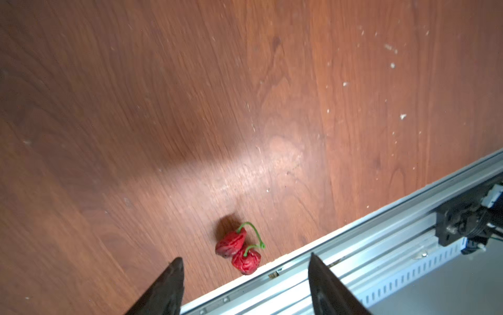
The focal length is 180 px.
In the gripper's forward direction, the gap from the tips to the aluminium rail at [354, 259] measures 10.3 cm.
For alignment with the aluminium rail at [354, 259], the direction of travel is right.
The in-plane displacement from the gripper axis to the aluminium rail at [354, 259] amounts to 15.3 cm to the right and 14.0 cm down.
